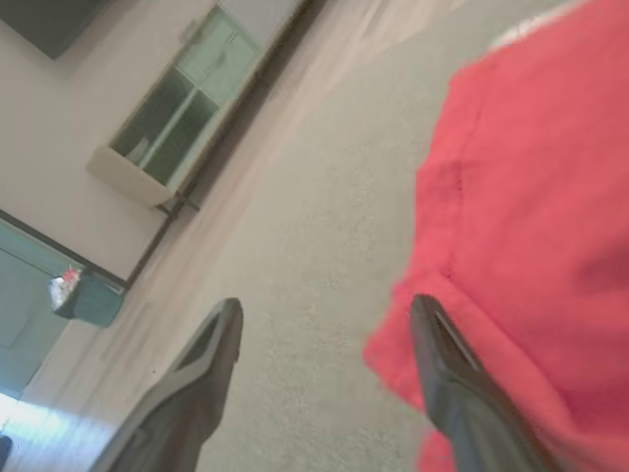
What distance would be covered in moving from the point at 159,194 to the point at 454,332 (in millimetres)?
2161

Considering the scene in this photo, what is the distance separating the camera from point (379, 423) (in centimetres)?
17.8

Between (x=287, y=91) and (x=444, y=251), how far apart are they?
2.26 metres

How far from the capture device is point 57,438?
5.765ft

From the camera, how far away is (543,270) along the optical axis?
0.09 meters

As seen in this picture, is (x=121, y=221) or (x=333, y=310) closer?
(x=333, y=310)

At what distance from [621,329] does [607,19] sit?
85 millimetres

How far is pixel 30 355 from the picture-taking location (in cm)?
235.3

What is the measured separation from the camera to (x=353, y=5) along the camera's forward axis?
2293mm

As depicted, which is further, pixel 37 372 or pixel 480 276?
pixel 37 372

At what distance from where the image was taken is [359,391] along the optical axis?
19.5cm

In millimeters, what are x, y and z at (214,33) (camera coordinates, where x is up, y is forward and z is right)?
(1051, 2313, -519)

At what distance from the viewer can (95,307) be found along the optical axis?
205.8cm

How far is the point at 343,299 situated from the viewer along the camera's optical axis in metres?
0.24

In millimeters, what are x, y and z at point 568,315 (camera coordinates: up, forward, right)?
(-16, 81, 50)

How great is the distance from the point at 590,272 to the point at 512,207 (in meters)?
0.03

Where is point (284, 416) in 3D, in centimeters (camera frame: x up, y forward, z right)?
(-10.1, 22.9, -1.7)

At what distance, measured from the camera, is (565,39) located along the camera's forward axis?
0.395 feet

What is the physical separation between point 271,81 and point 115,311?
1.60m

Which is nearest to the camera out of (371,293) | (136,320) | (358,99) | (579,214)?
(579,214)

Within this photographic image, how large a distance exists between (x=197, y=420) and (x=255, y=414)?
19.2 centimetres

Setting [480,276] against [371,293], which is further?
[371,293]

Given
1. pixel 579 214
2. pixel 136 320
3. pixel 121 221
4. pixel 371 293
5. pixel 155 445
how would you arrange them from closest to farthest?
pixel 155 445 → pixel 579 214 → pixel 371 293 → pixel 136 320 → pixel 121 221
